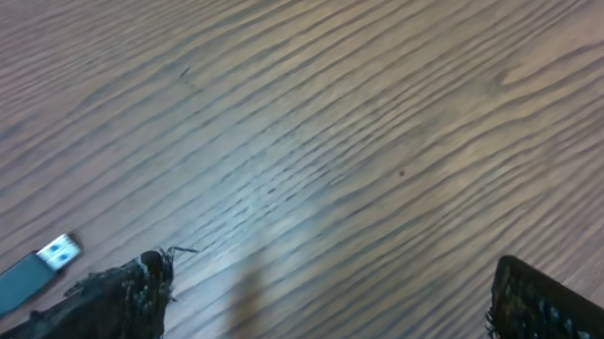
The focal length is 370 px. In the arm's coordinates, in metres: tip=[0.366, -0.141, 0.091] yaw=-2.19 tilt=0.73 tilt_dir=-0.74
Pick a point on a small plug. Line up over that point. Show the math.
Small plug: pixel (33, 268)
Where the gripper would land: (317, 261)
Gap right in the picture ≈ -0.133 m
Gap up in the picture ≈ -0.004 m
Picture right, in the arm's axes = (cos(yaw), sin(yaw)) = (cos(-2.19), sin(-2.19)) = (-0.580, -0.814)
Picture up, in the arm's axes = (-sin(yaw), cos(yaw)) = (0.814, -0.580)
Move = gap right × picture right + gap up × picture up = -0.133 × (-0.580, -0.814) + (-0.004) × (0.814, -0.580) = (0.074, 0.111) m
Target = tip + move = (0.366, -0.141) + (0.074, 0.111) = (0.440, -0.030) m
Length of the move = √(0.074² + 0.111²) = 0.133 m
Lined up to begin with (within 0.02 m)? 0.133 ≥ 0.02, so no
